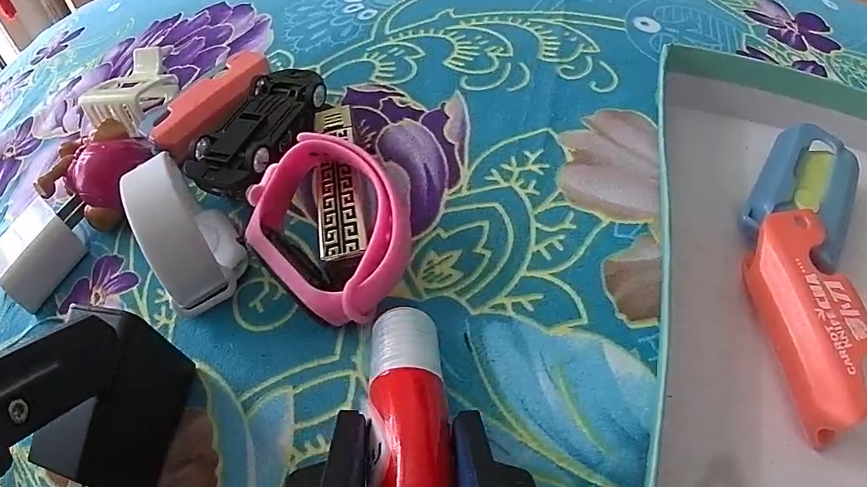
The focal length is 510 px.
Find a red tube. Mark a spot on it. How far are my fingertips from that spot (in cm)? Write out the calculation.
Where the fingertips would meet: at (406, 435), depth ~ 12.9 cm
Red tube: at (411, 465), depth ~ 10.4 cm
Ahead = object depth - fingertip depth = 10.4 - 12.9 = -2.5 cm
Right of the fingertips ~ 0.1 cm
Down from the fingertips ~ -0.1 cm
Distance = sqrt(ahead**2 + right**2 + down**2) = sqrt((-2.5)**2 + 0.1**2 + (-0.1)**2) = 2.5 cm
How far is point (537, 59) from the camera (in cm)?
21.7
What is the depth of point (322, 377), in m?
0.152
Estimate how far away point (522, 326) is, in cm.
14.9
